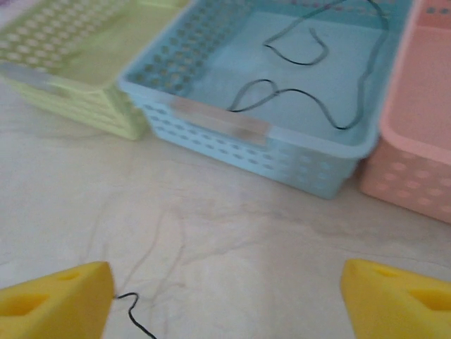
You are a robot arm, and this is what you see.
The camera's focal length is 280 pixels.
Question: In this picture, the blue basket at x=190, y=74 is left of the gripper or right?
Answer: It's left for the blue basket at x=190, y=74.

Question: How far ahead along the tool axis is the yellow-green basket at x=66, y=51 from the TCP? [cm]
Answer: Approximately 36.3 centimeters.

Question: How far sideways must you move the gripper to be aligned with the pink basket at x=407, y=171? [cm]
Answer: Probably 12.1 centimeters right.

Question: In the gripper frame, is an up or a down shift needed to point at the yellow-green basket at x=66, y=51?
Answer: You'd move up.

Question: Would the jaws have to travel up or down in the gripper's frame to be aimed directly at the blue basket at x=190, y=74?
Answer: Shift up.

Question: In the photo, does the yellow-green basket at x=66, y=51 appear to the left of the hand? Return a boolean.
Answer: true

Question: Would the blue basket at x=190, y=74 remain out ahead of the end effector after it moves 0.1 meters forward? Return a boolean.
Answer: true

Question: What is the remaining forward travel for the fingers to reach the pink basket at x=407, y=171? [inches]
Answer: Something like 3.8 inches.

